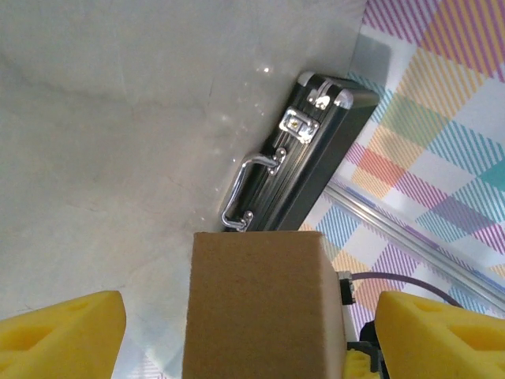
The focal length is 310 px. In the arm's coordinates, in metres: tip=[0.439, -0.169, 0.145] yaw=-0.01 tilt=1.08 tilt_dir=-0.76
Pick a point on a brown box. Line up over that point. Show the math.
Brown box: at (260, 319)
Spot straight below the gripper: (9, 120)
Gap right in the image ≈ -0.001 m
Gap up in the image ≈ 0.007 m (measured in the arm's xy plane; from this camera angle, the point appears below the landing spot)
Image right, in the arm's axes = (cos(yaw), sin(yaw)) = (cos(-0.01), sin(-0.01)) = (1.000, -0.010)
Image up, in the arm's axes = (-sin(yaw), cos(yaw)) = (0.010, 1.000)
Move = gap right × image right + gap up × image up = -0.001 × (1.000, -0.010) + 0.007 × (0.010, 1.000) = (-0.001, 0.007) m
Goal = tip + move = (0.439, -0.169) + (-0.001, 0.007) = (0.438, -0.162) m
Length of the move = √((-0.001)² + 0.007²) = 0.007 m
Already lined up (within 0.02 m)? 0.007 < 0.02, so yes
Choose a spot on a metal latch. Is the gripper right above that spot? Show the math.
Metal latch: at (295, 122)
Spot straight below the gripper: (9, 120)
Gap right in the image ≈ 0.195 m
Gap up in the image ≈ -0.165 m
Image right, in the arm's axes = (cos(yaw), sin(yaw)) = (cos(-0.01), sin(-0.01)) = (1.000, -0.010)
Image up, in the arm's axes = (-sin(yaw), cos(yaw)) = (0.010, 1.000)
Move = gap right × image right + gap up × image up = 0.195 × (1.000, -0.010) + (-0.165) × (0.010, 1.000) = (0.193, -0.167) m
Goal = tip + move = (0.439, -0.169) + (0.193, -0.167) = (0.632, -0.336) m
Length of the move = √(0.193² + (-0.167)²) = 0.255 m
Lined up (within 0.02 m)? 0.255 ≥ 0.02, so no
